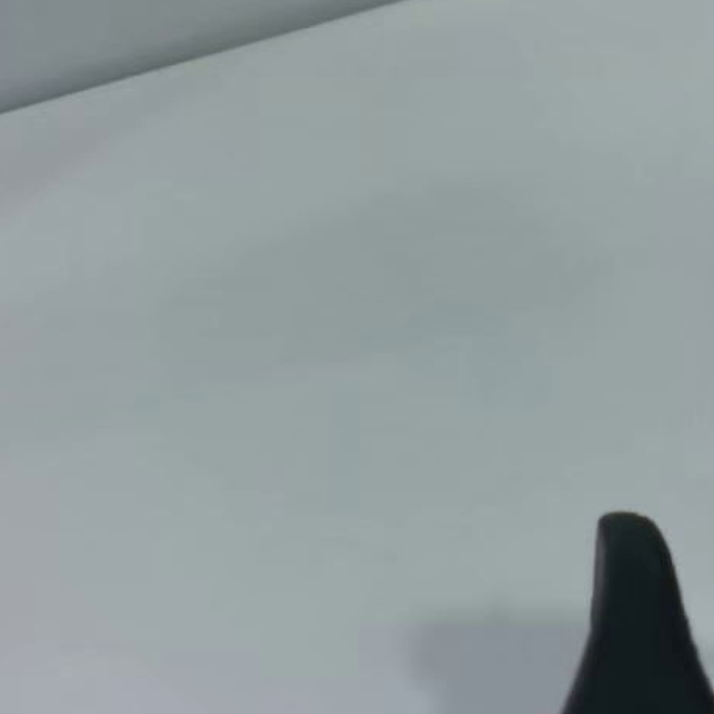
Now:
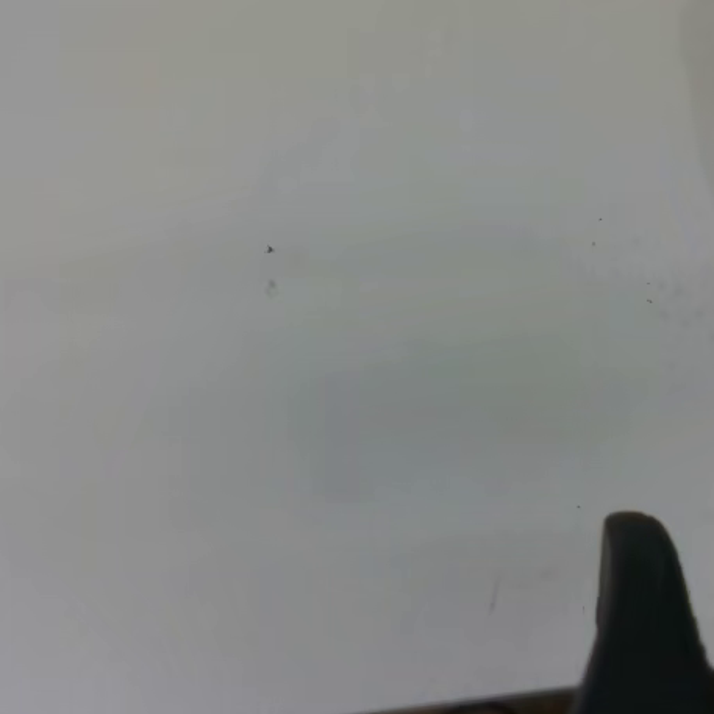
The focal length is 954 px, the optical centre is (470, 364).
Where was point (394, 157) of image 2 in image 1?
[383, 673]
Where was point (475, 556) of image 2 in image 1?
out of view
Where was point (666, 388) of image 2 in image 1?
out of view
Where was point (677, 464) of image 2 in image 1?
out of view
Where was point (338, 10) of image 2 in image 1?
[286, 450]
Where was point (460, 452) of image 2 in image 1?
out of view
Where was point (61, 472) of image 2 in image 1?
out of view
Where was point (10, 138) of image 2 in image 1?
out of view
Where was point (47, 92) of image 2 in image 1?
out of view
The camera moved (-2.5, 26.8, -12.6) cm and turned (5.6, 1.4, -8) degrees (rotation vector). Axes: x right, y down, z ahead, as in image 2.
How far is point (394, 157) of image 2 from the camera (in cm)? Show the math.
Same point in image 1: (383, 673)
Lens distortion: small
Without the rotation = (383, 673) rotated by (-5.6, -1.4, 8) degrees = (305, 763)
Disparity in y = 763 - 157 = 606 px
Pixels from centre = 763 - 364 = 399 px
Depth = (focal length · move down - pixels from centre · move ahead) / disparity = (954 · 26.8 - 399 · (-12.6)) / 606 = (25567.2 - (-5027.4)) / 606 = 30594.6 / 606 = 50.5 cm
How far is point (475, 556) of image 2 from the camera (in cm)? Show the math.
Same point in image 1: out of view, so can't triangulate
Depth by eye ≈ 42.2 cm
